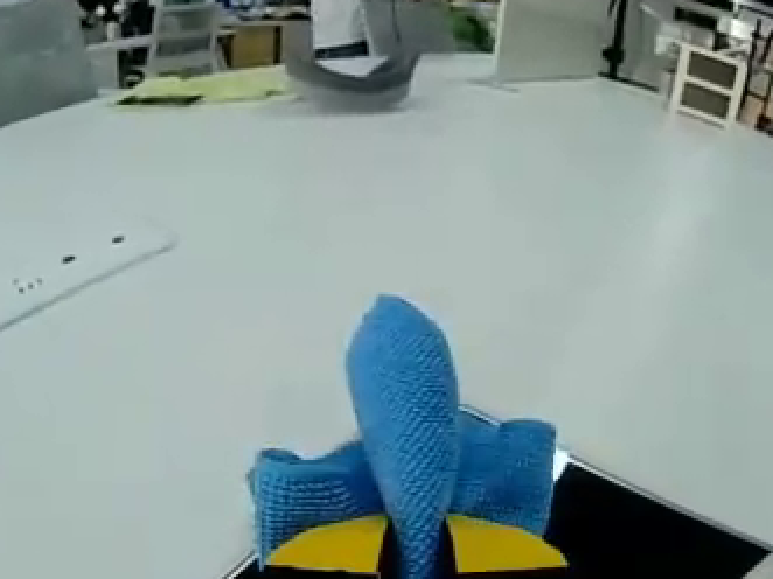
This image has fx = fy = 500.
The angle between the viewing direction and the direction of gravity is 58°.
